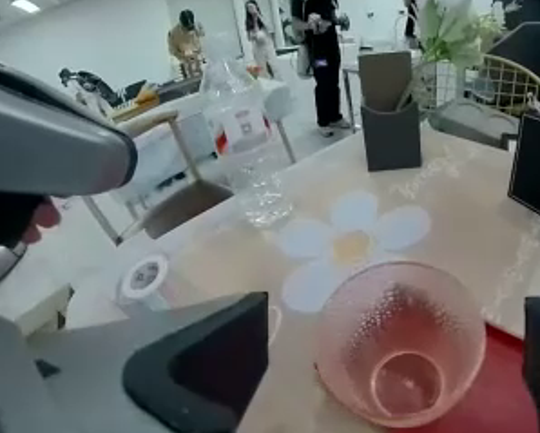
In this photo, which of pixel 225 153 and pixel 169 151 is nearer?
pixel 225 153

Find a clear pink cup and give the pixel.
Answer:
(401,339)

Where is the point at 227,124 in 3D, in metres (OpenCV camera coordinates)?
(-0.046, -0.089, 0.277)

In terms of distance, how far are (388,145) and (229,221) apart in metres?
0.243

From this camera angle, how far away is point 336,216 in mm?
332

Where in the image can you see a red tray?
(497, 417)

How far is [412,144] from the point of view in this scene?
32.9 cm

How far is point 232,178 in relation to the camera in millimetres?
325

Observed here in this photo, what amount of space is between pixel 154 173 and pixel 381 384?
1993mm

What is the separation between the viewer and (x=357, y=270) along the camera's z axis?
26.1 centimetres

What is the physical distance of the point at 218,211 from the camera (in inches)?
16.82

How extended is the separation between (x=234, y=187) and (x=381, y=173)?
200 mm

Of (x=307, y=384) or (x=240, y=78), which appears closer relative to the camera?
(x=307, y=384)

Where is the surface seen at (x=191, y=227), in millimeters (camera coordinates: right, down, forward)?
(-111, 16, 415)

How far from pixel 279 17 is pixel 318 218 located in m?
5.469

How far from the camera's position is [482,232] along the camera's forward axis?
225 mm

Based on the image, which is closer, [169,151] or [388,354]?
[388,354]

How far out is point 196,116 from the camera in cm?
171.7

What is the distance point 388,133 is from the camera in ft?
1.095
